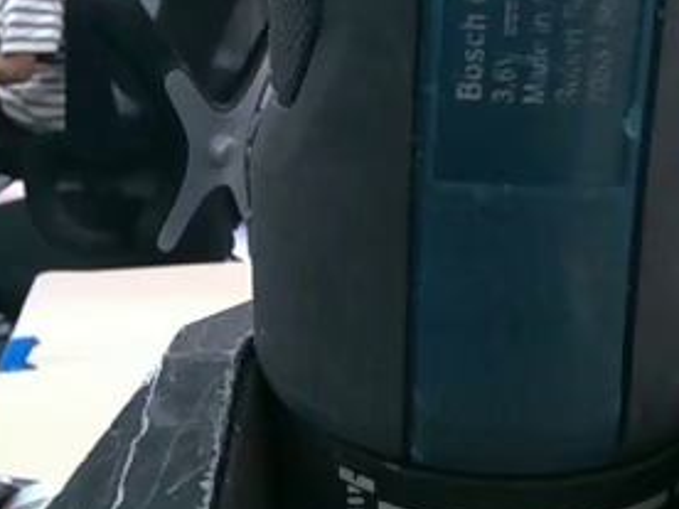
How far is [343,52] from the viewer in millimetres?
62

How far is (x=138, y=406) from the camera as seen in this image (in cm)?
7.2

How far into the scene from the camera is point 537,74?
0.059 meters

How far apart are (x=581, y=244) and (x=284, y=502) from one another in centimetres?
3.3

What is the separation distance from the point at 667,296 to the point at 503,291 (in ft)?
0.039

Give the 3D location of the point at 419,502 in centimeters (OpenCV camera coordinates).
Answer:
(0.6, 1.7, 6.9)

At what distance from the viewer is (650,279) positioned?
0.064 m

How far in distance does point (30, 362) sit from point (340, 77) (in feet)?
1.684

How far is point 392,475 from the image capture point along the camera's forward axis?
0.069 metres

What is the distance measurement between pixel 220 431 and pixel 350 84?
0.083 feet

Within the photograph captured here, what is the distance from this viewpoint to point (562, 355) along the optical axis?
6.4cm

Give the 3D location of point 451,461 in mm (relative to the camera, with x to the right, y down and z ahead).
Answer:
(8, 14, 67)

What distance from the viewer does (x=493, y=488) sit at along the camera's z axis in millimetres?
67

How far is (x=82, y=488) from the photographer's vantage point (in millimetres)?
66

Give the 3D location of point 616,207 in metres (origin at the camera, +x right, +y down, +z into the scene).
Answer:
(0.018, -0.003, 0.061)

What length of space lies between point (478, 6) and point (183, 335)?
1.52 inches

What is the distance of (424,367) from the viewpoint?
2.58 inches
